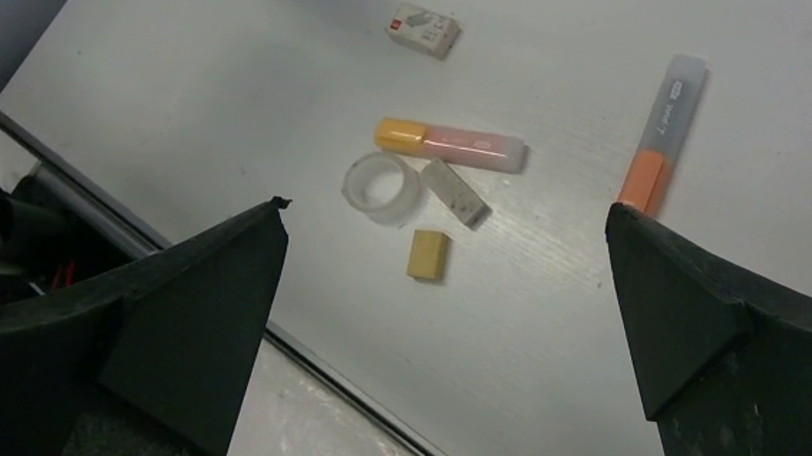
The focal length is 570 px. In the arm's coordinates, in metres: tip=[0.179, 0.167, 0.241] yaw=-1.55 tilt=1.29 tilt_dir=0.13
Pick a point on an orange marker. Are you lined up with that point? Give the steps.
Orange marker: at (646, 184)
Going straight down, the gripper lands at: (589, 310)
Gap right in the image ≈ 0.043 m
Gap up in the image ≈ 0.072 m
Image right, in the arm's axes = (cos(yaw), sin(yaw)) = (cos(-1.55), sin(-1.55)) = (0.021, -1.000)
Image up, in the arm's axes = (-sin(yaw), cos(yaw)) = (1.000, 0.021)
Move = gap right · image right + gap up · image up = 0.043 · (0.021, -1.000) + 0.072 · (1.000, 0.021) = (0.073, -0.041) m
Target = tip + move = (0.179, 0.167) + (0.073, -0.041) = (0.252, 0.126) m
Length of the move = √(0.073² + (-0.041)²) = 0.084 m
Lined up (within 0.02 m)? 0.084 ≥ 0.02, so no
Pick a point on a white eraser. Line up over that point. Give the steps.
White eraser: at (416, 27)
Going straight down, the gripper lands at: (589, 310)
Gap right in the image ≈ -0.115 m
Gap up in the image ≈ 0.219 m
Image right, in the arm's axes = (cos(yaw), sin(yaw)) = (cos(-1.55), sin(-1.55)) = (0.021, -1.000)
Image up, in the arm's axes = (-sin(yaw), cos(yaw)) = (1.000, 0.021)
Move = gap right · image right + gap up · image up = -0.115 · (0.021, -1.000) + 0.219 · (1.000, 0.021) = (0.217, 0.120) m
Target = tip + move = (0.179, 0.167) + (0.217, 0.120) = (0.396, 0.287) m
Length of the move = √(0.217² + 0.120²) = 0.248 m
Lined up already (within 0.02 m)? 0.248 ≥ 0.02, so no
